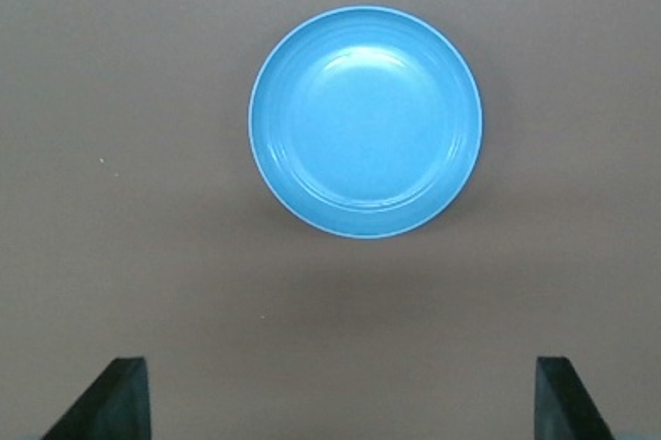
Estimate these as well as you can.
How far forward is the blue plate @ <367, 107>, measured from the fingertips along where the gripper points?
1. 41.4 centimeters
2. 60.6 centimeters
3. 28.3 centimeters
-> 1
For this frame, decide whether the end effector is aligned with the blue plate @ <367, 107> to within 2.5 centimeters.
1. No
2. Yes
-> 1
